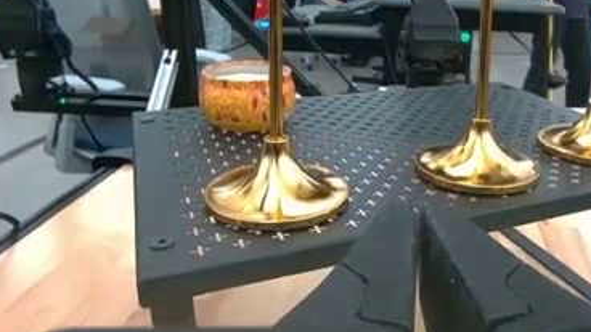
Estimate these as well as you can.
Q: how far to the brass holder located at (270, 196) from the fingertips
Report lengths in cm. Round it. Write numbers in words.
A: Thirteen centimetres.
